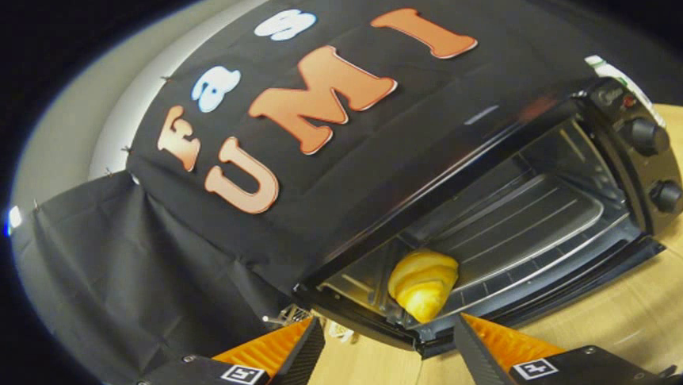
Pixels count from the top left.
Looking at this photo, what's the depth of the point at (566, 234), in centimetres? around 16.4 cm
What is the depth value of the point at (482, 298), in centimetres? around 19.4 cm
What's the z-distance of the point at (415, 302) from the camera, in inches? around 8.3 in
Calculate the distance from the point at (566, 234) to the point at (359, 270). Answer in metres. around 0.219 m
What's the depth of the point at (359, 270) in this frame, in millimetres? around 259 mm
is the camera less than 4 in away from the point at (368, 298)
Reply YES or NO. NO
